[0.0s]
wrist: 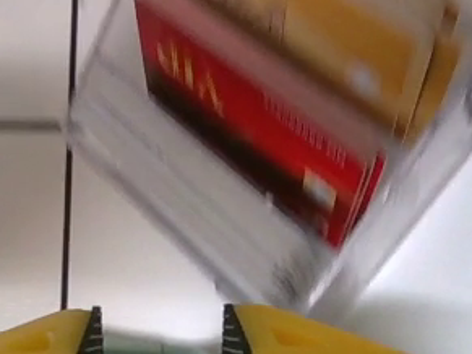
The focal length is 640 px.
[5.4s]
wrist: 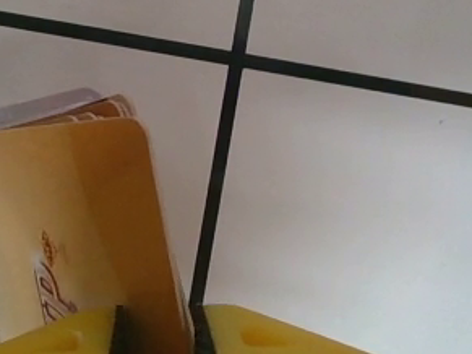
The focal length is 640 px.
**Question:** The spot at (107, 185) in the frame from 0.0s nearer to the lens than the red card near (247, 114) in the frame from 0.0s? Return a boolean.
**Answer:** false

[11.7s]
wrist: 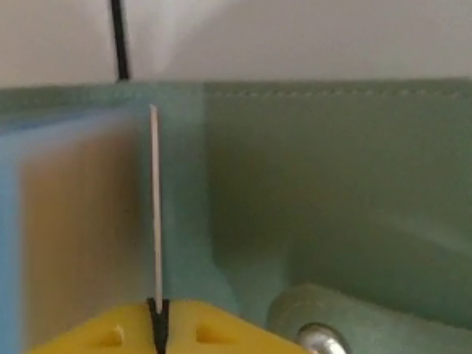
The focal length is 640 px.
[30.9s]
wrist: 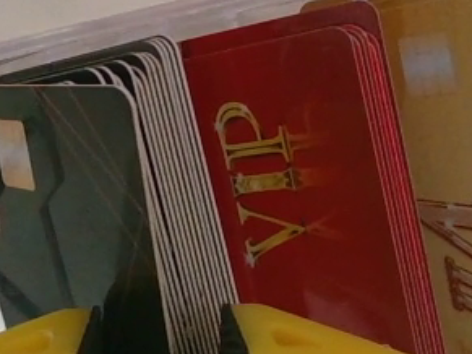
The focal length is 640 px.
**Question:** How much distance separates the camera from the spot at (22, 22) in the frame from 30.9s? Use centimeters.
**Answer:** 13.3

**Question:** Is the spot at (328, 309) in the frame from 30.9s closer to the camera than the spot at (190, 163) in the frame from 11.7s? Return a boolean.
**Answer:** true

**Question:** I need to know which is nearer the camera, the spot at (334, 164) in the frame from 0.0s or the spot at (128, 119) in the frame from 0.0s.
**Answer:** spot at (334, 164) in the frame from 0.0s

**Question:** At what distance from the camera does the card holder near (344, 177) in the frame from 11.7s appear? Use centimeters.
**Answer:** 12.1

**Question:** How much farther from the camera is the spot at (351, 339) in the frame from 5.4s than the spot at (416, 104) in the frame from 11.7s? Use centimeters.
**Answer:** 7.4

